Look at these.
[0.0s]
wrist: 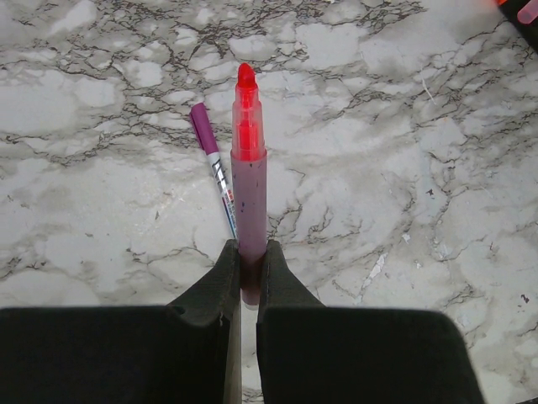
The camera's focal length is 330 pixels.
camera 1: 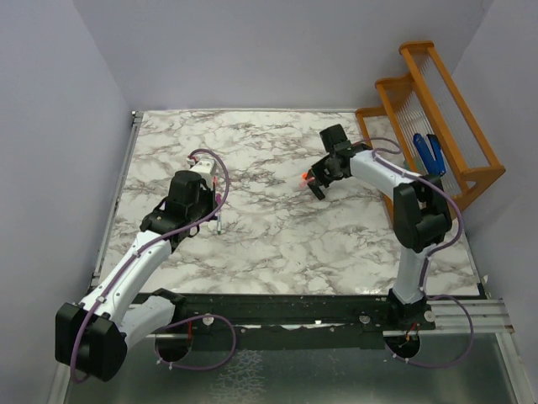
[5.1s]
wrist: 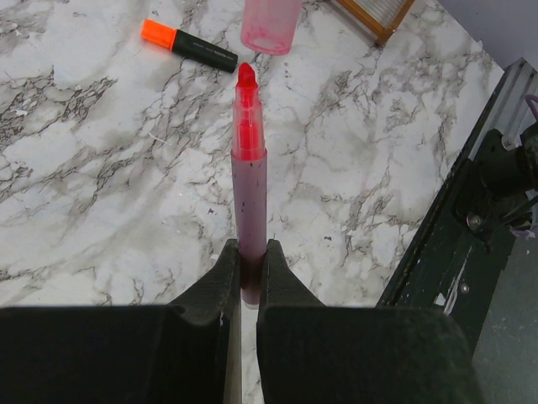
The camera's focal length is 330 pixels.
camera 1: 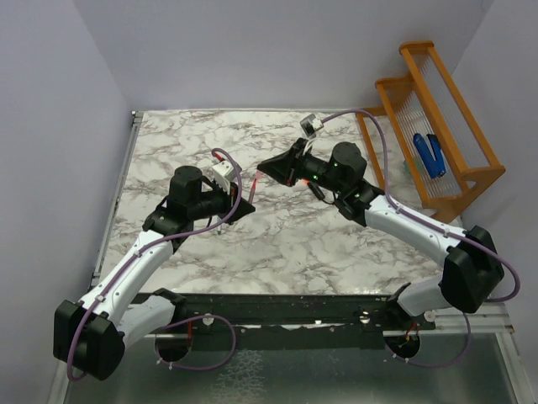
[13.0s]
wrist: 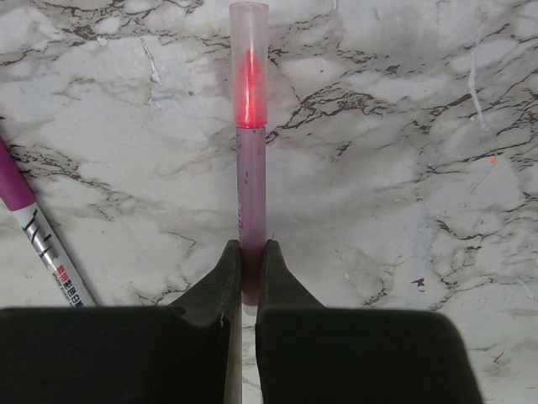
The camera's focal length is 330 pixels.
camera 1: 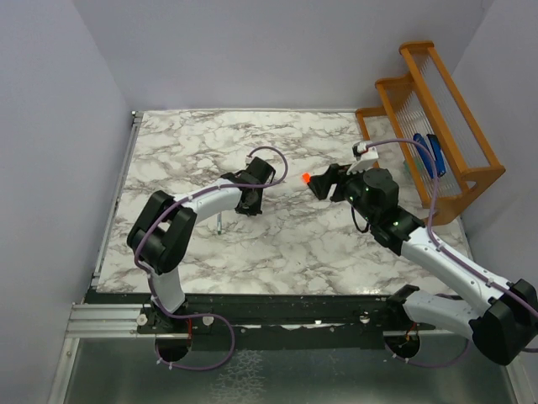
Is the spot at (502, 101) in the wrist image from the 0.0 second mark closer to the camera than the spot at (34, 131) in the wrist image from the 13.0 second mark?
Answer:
no
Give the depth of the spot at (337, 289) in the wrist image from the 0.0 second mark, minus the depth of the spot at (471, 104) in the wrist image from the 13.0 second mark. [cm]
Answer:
15.2
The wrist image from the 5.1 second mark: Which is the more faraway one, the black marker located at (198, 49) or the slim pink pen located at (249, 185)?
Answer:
black marker
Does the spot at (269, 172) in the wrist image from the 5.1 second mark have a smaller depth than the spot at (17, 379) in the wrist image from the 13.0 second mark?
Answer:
no
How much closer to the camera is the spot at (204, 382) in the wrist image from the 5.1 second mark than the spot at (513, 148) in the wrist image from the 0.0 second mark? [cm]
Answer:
25.2
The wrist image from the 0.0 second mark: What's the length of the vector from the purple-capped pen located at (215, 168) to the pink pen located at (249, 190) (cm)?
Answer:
17.2
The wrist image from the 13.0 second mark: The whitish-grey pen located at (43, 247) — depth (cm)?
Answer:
15.7
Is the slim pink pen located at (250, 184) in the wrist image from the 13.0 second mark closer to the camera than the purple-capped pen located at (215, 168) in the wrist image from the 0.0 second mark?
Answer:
yes
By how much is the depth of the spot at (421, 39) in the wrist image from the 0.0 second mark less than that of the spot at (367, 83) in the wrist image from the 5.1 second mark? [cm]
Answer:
17.3
